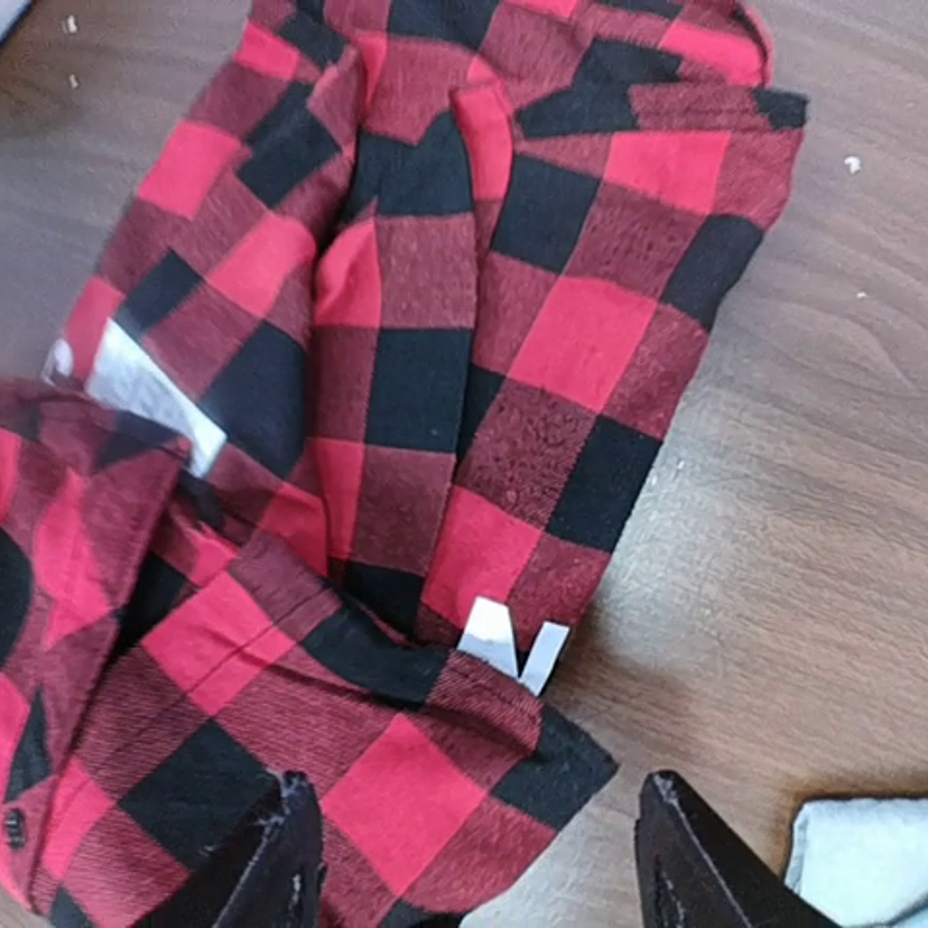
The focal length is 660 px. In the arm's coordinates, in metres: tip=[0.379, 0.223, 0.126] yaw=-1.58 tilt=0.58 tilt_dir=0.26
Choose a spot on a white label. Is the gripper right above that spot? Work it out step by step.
White label: pixel (130, 381)
Going straight down, the gripper lands at: (524, 710)
Error right in the image ≈ -0.134 m
Error up in the image ≈ 0.098 m
Image right, in the arm's axes = (cos(yaw), sin(yaw)) = (cos(-1.58), sin(-1.58)) = (-0.009, -1.000)
Image up, in the arm's axes = (-sin(yaw), cos(yaw)) = (1.000, -0.009)
Move = error right * image right + error up * image up = -0.134 * (-0.009, -1.000) + 0.098 * (1.000, -0.009) = (0.099, 0.133) m
New position = tip + move = (0.379, 0.223) + (0.099, 0.133) = (0.478, 0.356) m
Distance to move = sqrt(0.099^2 + 0.133^2) = 0.166 m
Lined up (within 0.02 m)? 0.166 >= 0.02, so no
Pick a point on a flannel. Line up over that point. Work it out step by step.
Flannel: pixel (391, 319)
Going straight down, the gripper lands at: (524, 710)
Error right in the image ≈ -0.043 m
Error up in the image ≈ 0.115 m
Image right, in the arm's axes = (cos(yaw), sin(yaw)) = (cos(-1.58), sin(-1.58)) = (-0.009, -1.000)
Image up, in the arm's axes = (-sin(yaw), cos(yaw)) = (1.000, -0.009)
Move = error right * image right + error up * image up = -0.043 * (-0.009, -1.000) + 0.115 * (1.000, -0.009) = (0.115, 0.042) m
New position = tip + move = (0.379, 0.223) + (0.115, 0.042) = (0.494, 0.265) m
Distance to move = sqrt(0.115^2 + 0.042^2) = 0.122 m
Lined up to begin with (within 0.02 m)? 0.122 >= 0.02, so no
